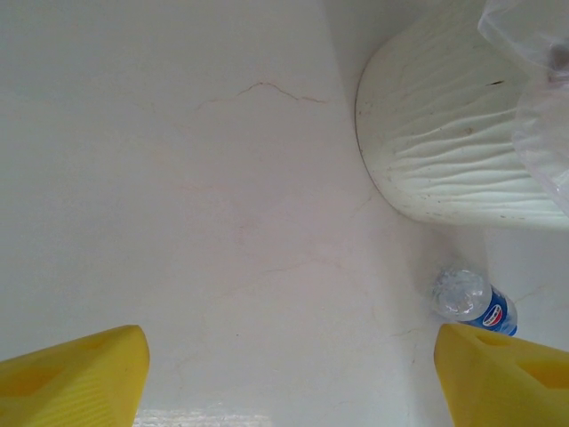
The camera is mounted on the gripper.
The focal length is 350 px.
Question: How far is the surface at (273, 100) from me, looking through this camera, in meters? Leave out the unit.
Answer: 0.315

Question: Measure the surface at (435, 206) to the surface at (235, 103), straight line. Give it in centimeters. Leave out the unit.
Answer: 19.7

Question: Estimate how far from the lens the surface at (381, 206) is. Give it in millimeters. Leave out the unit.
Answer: 372

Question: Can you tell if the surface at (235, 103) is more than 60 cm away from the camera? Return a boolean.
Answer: false

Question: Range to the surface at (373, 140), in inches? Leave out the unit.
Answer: 13.3

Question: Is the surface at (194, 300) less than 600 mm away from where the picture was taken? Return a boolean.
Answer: true

